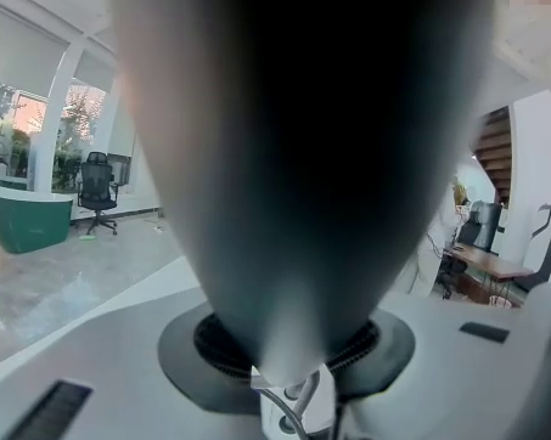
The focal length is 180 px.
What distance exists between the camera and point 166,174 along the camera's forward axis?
0.172 ft

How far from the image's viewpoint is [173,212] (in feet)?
0.185

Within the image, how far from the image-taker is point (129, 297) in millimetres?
629

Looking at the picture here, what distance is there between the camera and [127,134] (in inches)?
104.96

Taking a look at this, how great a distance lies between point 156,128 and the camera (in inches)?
1.91

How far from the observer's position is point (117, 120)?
2.344m
